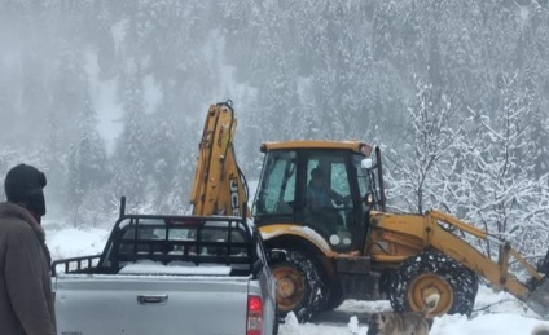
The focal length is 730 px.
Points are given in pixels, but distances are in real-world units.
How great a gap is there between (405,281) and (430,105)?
60.7 feet

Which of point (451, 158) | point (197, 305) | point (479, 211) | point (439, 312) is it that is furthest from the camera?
point (451, 158)

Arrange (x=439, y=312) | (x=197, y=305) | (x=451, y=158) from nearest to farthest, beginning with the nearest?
(x=197, y=305) < (x=439, y=312) < (x=451, y=158)

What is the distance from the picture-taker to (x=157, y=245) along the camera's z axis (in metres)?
8.61

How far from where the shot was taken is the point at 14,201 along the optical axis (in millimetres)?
4457

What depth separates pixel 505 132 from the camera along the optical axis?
26585 mm

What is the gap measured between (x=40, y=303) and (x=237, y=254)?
4847mm

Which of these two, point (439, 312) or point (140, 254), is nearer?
point (140, 254)

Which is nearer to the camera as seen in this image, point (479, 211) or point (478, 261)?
point (478, 261)

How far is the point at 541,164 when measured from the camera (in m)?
59.9

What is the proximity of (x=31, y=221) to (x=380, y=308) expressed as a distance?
10.7m

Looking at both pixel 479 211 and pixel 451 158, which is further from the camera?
pixel 451 158

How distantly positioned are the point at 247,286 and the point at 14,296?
2597 millimetres

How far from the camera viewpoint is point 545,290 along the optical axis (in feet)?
35.2

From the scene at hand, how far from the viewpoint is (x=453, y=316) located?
1001 centimetres

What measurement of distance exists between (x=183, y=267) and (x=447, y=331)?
3.22m

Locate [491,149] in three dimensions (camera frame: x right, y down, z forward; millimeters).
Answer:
(10485, -886, 34610)

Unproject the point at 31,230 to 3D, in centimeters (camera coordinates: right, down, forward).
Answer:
(-139, 37, 436)

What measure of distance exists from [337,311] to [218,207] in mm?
3299

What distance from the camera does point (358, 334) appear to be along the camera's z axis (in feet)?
33.0

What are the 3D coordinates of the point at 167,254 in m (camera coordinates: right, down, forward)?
(-1.23, 1.01, 8.59)

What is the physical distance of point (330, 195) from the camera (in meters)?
12.2

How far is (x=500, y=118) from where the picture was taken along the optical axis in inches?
1122
